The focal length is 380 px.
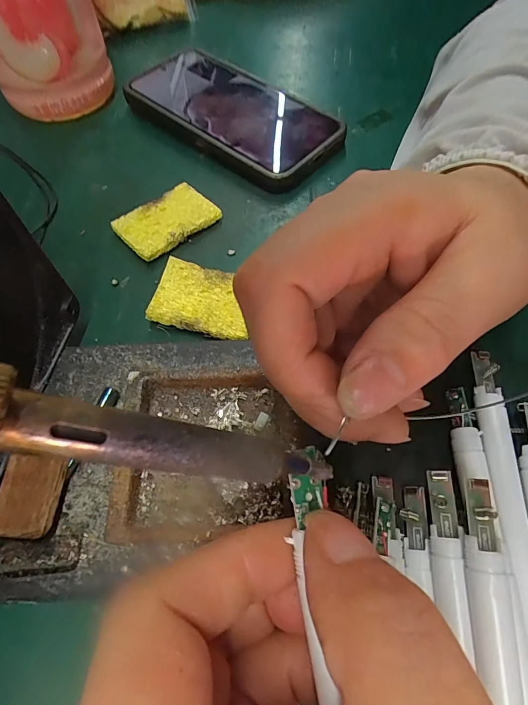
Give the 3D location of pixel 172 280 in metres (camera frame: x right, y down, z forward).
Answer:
(-0.048, -0.038, 0.201)

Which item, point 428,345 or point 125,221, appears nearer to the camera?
point 428,345

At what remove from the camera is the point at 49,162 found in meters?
0.262

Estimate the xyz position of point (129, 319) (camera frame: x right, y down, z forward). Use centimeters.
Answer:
(-7.1, -1.7, 20.1)

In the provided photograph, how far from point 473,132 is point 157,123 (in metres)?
0.217

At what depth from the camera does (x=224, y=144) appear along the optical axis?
0.814 ft

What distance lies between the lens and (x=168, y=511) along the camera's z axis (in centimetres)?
15.3

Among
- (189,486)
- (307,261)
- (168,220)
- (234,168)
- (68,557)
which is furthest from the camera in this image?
(234,168)

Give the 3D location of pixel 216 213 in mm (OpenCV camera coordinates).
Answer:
(-29, -83, 229)

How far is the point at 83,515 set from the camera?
0.476 ft

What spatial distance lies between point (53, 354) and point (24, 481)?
0.057m

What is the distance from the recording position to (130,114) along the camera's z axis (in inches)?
11.21

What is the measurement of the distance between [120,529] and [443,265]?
5.52 inches

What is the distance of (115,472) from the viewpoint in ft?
0.495

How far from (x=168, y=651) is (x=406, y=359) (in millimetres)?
75

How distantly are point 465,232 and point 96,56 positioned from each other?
30.1 cm

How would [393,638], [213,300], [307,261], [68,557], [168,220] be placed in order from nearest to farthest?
[393,638], [307,261], [68,557], [213,300], [168,220]

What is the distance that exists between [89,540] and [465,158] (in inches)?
7.80

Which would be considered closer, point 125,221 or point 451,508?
point 451,508

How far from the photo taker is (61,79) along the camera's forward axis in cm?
26.0

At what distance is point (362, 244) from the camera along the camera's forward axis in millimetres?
95

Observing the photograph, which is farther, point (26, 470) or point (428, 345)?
point (26, 470)

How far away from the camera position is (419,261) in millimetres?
104
